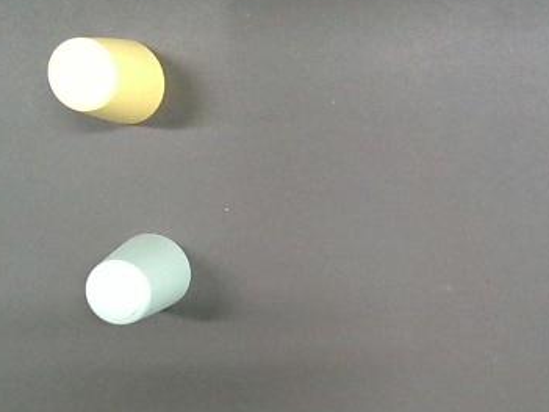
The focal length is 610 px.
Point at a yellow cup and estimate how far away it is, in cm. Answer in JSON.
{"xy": [107, 79], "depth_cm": 47.5}
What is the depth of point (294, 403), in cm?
61.1
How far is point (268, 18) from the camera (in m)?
0.54
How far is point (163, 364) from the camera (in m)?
0.61
